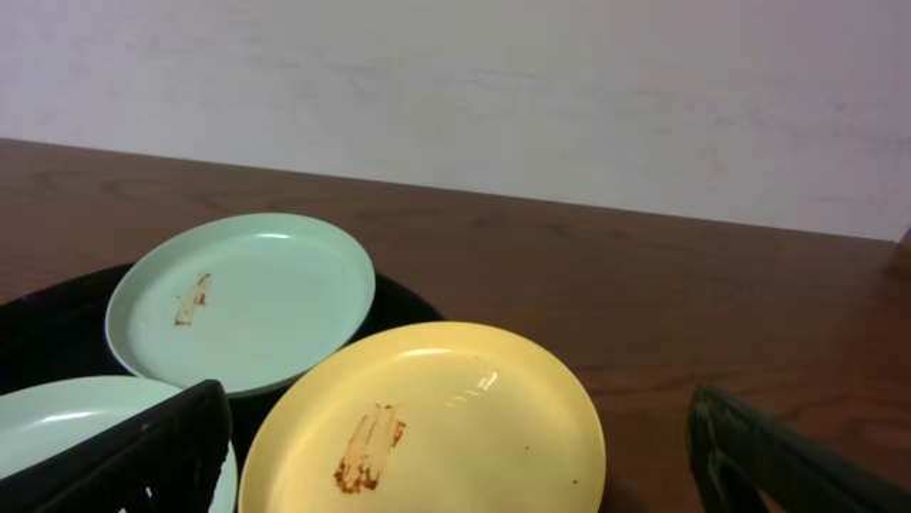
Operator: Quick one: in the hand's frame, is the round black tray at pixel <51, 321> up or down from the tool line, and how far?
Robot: down 12.7 centimeters
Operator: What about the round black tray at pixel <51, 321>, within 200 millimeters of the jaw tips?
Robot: no
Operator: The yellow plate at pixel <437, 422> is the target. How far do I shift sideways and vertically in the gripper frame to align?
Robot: left 1.0 centimeters and down 14.5 centimeters
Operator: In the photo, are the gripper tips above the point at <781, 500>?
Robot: yes
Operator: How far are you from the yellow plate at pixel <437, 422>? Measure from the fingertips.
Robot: 20.8 centimeters
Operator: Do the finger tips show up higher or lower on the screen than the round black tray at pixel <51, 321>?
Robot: lower
